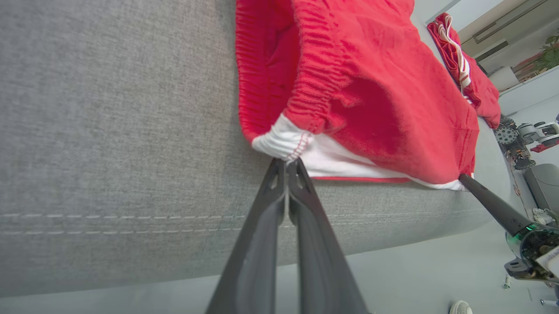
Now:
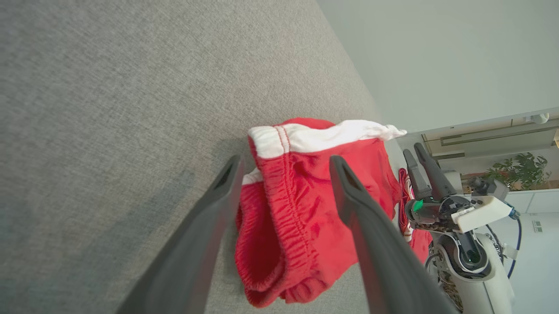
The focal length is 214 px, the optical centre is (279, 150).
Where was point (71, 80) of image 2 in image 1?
out of view
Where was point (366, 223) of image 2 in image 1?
on the gripper
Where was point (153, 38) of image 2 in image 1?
out of view
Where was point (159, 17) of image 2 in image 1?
out of view
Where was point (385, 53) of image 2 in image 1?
out of view
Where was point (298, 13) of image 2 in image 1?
out of view
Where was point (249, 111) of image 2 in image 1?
out of view
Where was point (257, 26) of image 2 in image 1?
out of view
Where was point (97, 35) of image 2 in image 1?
out of view
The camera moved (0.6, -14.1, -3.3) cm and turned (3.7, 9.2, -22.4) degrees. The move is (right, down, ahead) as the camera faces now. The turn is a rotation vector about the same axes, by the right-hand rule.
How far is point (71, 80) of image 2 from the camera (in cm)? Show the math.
In image 1: out of view, so can't triangulate
Depth by eye ≈ 8.9 cm
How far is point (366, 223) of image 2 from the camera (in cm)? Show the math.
In image 1: it moves with the camera, so can't triangulate
Depth by eye ≈ 7.1 cm
